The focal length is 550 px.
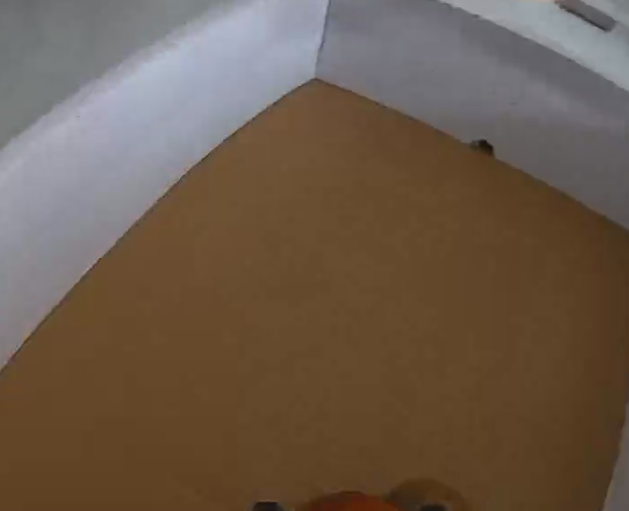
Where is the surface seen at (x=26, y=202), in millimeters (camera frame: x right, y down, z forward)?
(-121, -28, 212)

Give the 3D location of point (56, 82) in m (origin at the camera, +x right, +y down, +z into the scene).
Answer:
(-0.700, -0.505, 1.358)

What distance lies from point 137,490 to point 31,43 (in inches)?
68.19

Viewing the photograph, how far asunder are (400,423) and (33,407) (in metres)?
0.175

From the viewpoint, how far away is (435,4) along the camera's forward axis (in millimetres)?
345

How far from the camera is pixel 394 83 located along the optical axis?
1.312 ft

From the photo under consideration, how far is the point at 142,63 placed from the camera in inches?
9.66

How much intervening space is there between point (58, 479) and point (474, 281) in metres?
0.243

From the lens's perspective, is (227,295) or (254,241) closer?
(227,295)

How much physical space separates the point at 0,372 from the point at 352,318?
0.182 meters

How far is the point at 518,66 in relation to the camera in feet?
1.131

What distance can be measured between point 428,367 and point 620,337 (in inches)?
5.32

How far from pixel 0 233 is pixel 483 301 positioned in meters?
0.248

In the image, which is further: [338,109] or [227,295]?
[338,109]

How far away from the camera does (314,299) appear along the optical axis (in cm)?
28.7

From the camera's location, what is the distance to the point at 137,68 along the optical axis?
242 millimetres

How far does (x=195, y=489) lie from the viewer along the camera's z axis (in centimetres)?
21.5

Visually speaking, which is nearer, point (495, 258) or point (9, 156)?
point (9, 156)

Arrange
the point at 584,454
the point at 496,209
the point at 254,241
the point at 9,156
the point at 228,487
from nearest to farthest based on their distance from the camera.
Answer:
the point at 9,156, the point at 228,487, the point at 584,454, the point at 254,241, the point at 496,209

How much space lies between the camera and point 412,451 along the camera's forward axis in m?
0.238

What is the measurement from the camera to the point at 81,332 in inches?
10.14

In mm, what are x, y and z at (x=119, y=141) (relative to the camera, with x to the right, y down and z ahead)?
(-94, -59, 256)

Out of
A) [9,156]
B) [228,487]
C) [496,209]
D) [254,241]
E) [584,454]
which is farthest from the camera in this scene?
[496,209]
